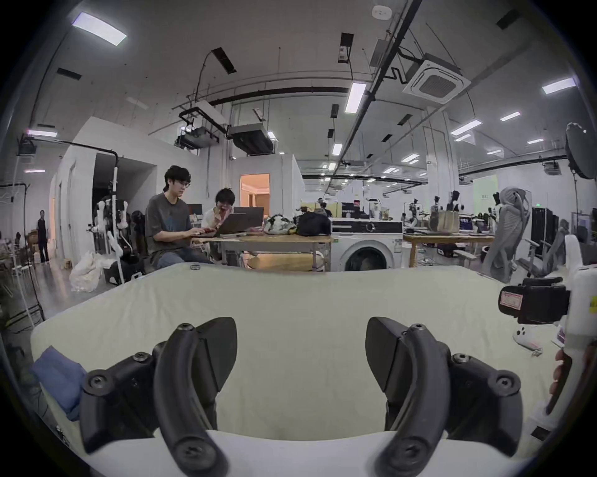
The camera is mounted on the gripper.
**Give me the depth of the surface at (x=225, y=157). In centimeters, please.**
551.3

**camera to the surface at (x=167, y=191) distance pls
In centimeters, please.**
121.1

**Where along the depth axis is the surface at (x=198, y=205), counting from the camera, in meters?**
4.828

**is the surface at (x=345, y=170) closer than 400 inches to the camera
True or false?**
true

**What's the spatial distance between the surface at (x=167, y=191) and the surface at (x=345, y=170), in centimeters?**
781.6

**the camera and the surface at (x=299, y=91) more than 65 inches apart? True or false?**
true

